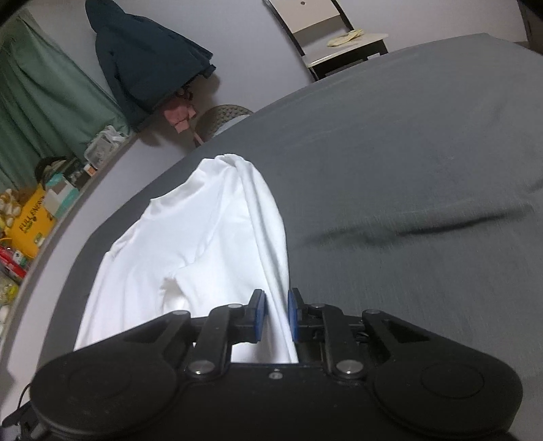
nearest pick (point 186,121, point 119,158):
point 119,158
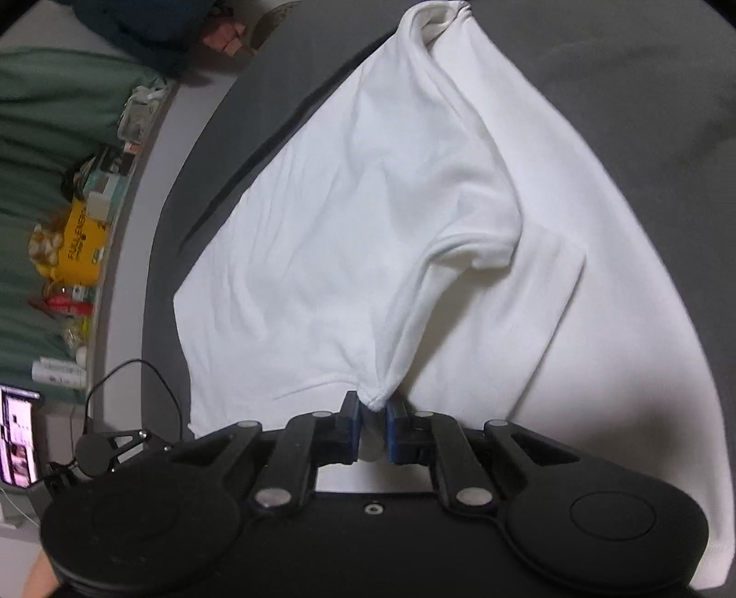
nearest pick (point 129,262, point 570,57):
point 570,57
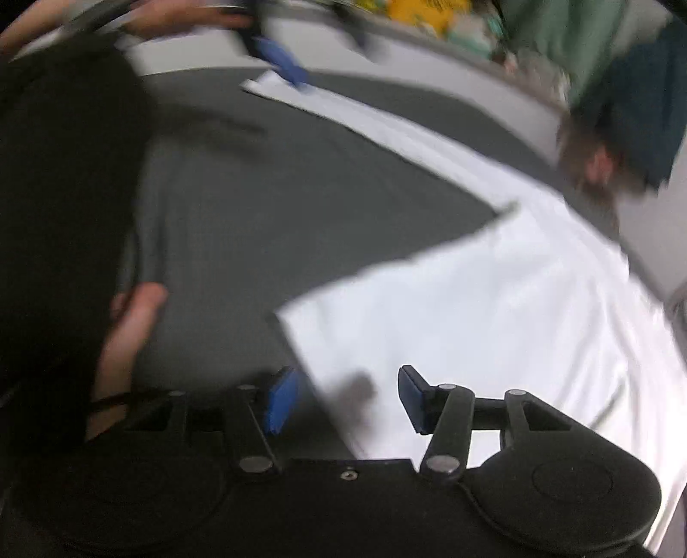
nearest pick (point 146,272, point 370,201):
point 146,272
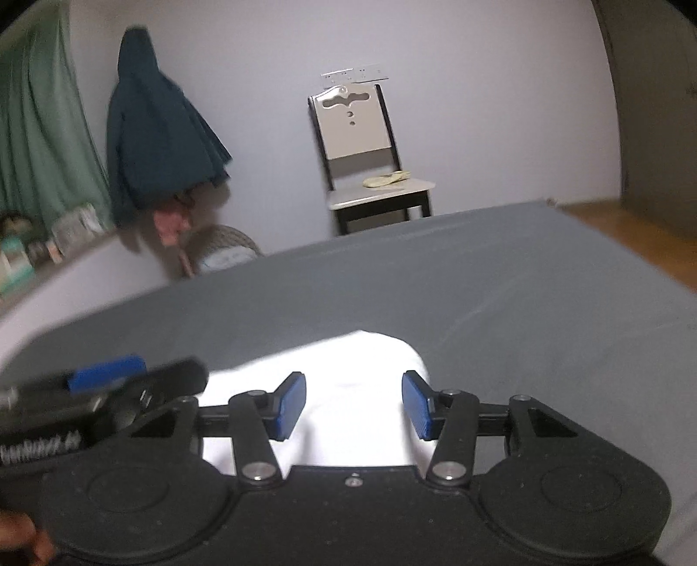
nearest pick (point 183,245, point 194,175):
point 194,175
